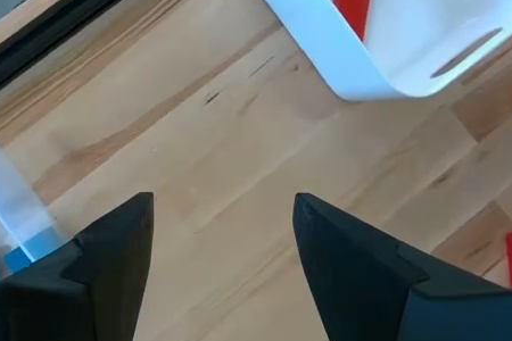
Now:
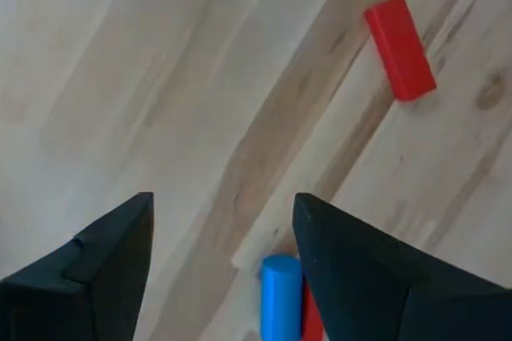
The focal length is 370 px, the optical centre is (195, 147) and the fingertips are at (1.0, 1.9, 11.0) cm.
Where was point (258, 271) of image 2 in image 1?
out of view
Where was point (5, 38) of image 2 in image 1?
[200, 143]
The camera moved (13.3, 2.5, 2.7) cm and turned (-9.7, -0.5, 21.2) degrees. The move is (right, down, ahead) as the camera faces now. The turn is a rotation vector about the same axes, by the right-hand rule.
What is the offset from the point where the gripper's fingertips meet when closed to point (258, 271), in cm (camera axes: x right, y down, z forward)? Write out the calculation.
In image 1: out of view, so can't triangulate
Depth by eye ≈ 29.6 cm
Right of the camera = (x - centre x) * depth / focal length = (258 - 195) * 29.6 / 370 = 5.0 cm
Down from the camera = (y - centre y) * depth / focal length = (271 - 147) * 29.6 / 370 = 9.9 cm
Offset = (right, down, depth) - fingertips = (5.0, 9.9, 29.6) - (1.0, 1.9, 11.0) = (4.0, 8.0, 18.6) cm
Between the fingers? no
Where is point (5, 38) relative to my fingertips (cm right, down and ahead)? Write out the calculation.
In image 1: (200, 143)
Lens distortion: small
With the camera's turn undone = (200, 143) rotated by (9.7, 0.5, -21.2) degrees = (190, 79)
Shift in x = 190 - 5 = 185 px
Pixels from centre = 190 - 195 = -5 px
Depth = (focal length * move right - pixels from centre * move ahead) / shift = (370 * 13.3 - (-5) * 2.7) / 185 = (4921 - (-13.5)) / 185 = 4934.5 / 185 = 26.7 cm
Right of the camera ≈ -14.0 cm
Down from the camera ≈ -8.0 cm
Offset = (right, down, depth) - fingertips = (-14.0, -8.0, 26.7) - (1.0, 1.9, 11.0) = (-15.0, -9.9, 15.7) cm
Between the fingers? no
